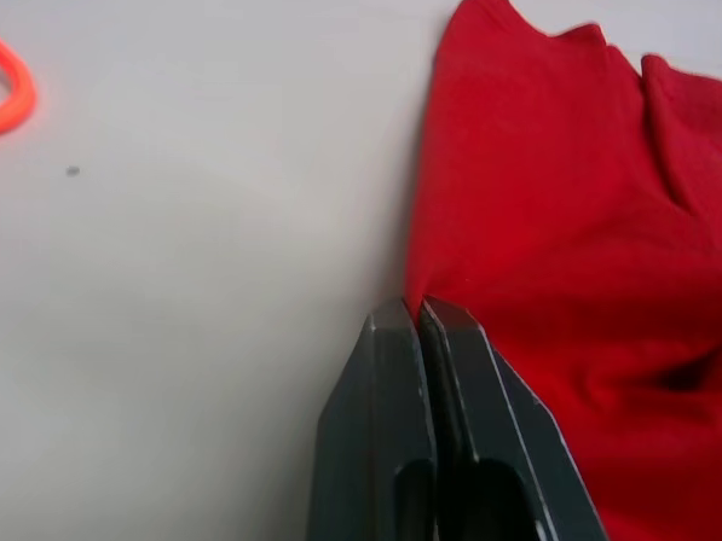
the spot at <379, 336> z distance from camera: 7.3 cm.
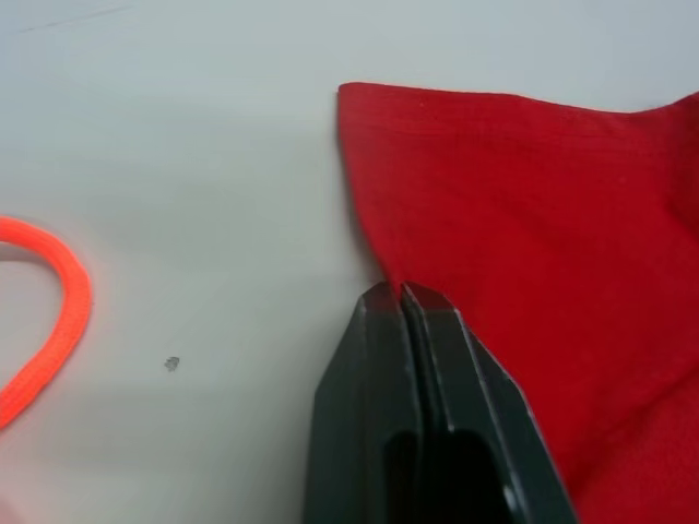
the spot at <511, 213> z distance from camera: 11.2 cm.
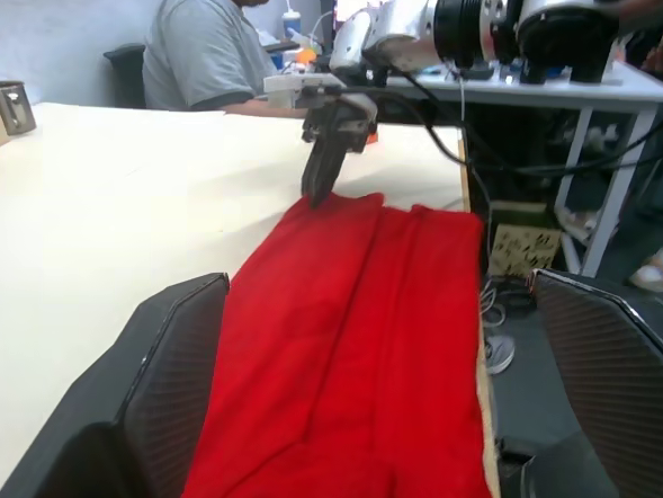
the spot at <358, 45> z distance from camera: 40.3 cm.
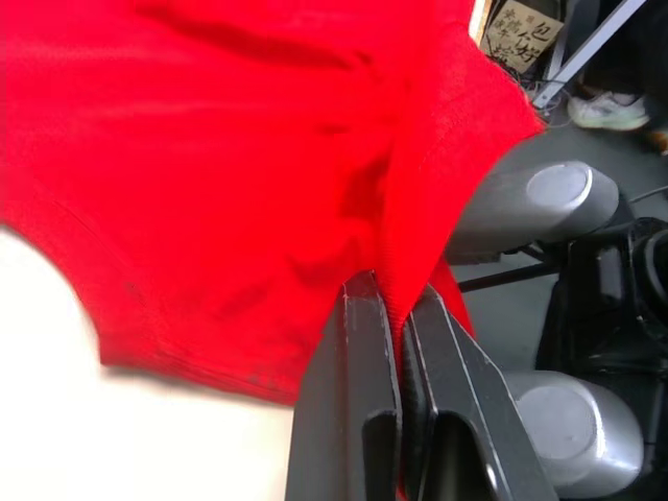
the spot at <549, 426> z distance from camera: 31.3 cm.
